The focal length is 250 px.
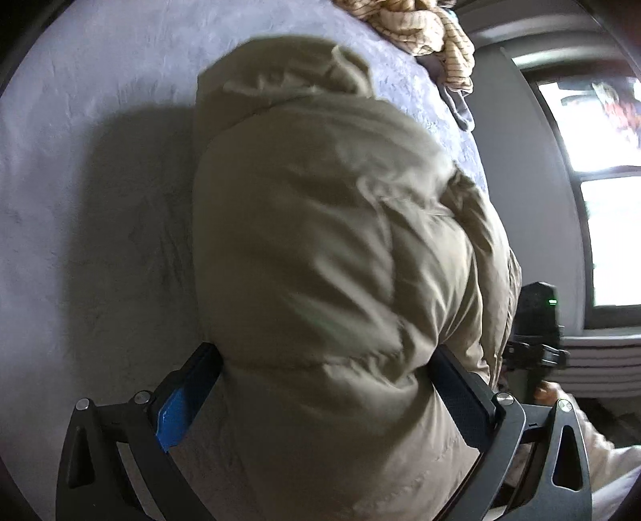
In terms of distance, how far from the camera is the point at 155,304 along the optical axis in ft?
0.33

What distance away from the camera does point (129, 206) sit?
93mm

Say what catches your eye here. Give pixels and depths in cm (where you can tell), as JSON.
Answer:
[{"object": "window", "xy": [601, 192]}, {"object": "jacket", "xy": [341, 249], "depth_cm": 8.0}, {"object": "striped cloth", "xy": [433, 28]}]

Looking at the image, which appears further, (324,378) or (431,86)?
(431,86)

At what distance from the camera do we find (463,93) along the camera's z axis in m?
0.42

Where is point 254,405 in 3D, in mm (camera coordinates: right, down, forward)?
(-27, 52, 85)

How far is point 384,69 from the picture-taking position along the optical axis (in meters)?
0.28

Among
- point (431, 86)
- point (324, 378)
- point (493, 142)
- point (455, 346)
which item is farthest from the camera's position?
point (493, 142)

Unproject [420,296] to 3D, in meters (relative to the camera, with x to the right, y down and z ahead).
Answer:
(0.036, 0.008, 0.086)

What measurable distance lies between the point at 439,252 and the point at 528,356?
0.22 meters

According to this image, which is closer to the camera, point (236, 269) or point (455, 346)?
point (236, 269)

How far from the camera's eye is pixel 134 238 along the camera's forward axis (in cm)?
9.7

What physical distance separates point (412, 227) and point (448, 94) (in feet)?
1.99

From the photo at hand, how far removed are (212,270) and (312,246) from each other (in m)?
0.04

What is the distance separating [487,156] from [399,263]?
3.222ft

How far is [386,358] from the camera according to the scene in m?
0.08

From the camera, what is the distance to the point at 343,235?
8.0 cm

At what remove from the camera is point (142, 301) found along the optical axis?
97 millimetres
